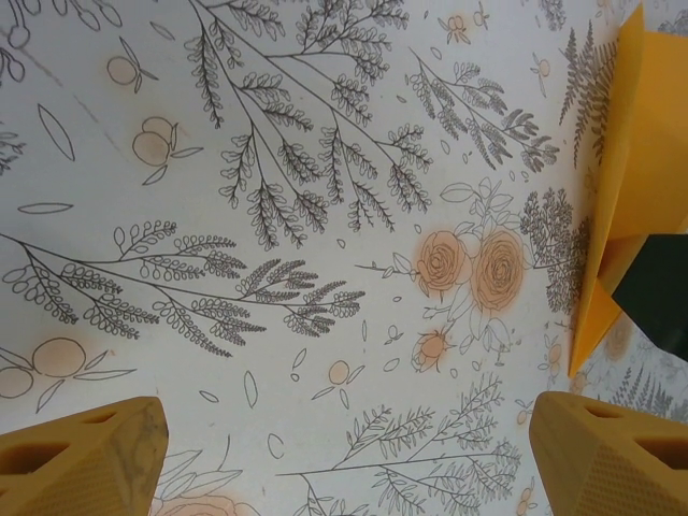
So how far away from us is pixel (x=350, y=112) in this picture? About 150 mm
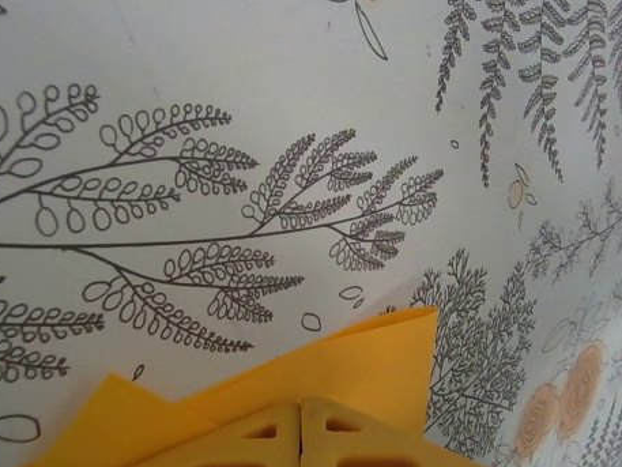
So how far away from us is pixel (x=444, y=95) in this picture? About 107 mm
